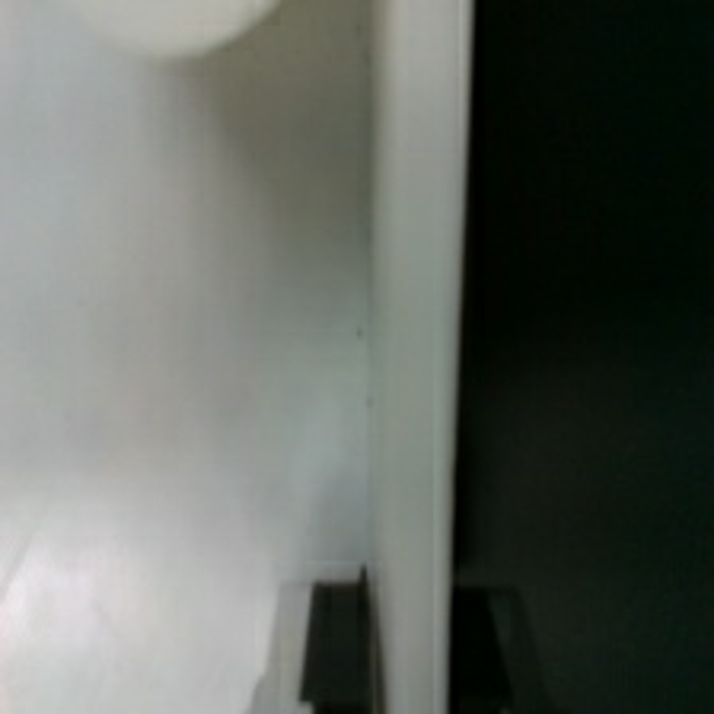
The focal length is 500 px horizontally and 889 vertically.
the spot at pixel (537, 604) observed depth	3.8 in
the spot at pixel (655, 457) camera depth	3.6 in
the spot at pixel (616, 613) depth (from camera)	3.9 in
